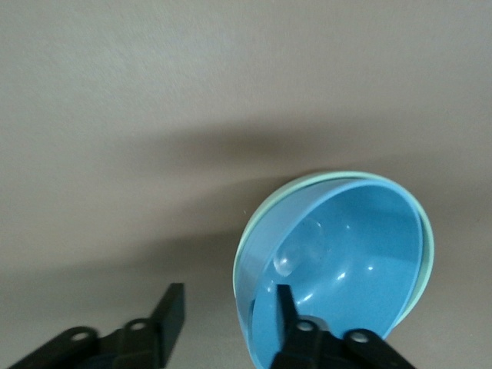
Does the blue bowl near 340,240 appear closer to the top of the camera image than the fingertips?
yes
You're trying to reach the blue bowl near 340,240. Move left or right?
right
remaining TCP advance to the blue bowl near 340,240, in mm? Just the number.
67
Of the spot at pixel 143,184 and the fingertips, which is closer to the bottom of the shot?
the fingertips
